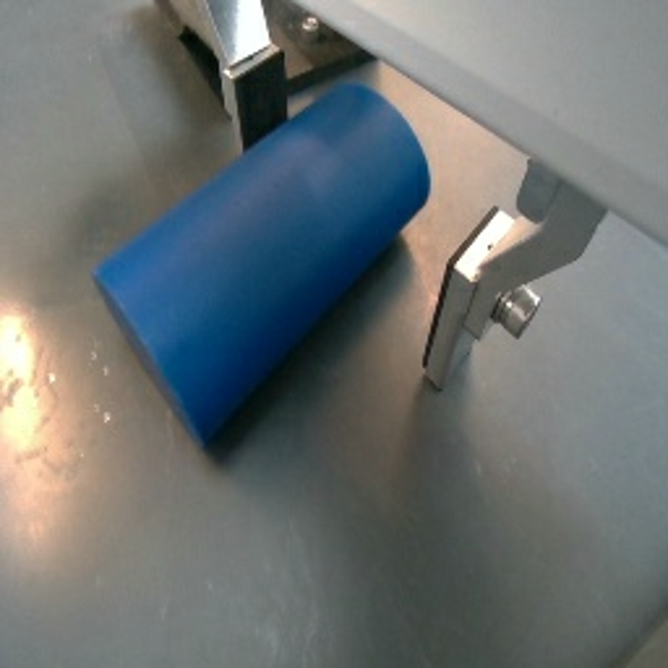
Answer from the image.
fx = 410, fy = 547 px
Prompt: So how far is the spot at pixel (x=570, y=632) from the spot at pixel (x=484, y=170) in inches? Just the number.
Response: 5

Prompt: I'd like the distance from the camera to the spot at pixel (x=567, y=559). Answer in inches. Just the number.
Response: 4

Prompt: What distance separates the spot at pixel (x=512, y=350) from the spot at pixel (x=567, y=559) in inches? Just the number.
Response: 2

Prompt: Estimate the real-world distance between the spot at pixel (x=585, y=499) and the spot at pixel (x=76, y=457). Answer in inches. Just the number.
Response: 6

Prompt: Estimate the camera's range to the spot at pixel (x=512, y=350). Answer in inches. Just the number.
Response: 5

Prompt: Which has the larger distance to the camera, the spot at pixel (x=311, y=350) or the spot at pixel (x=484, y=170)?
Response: spot at pixel (x=484, y=170)

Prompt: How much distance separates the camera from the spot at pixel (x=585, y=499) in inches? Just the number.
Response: 4

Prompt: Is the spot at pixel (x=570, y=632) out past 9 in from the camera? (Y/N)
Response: N

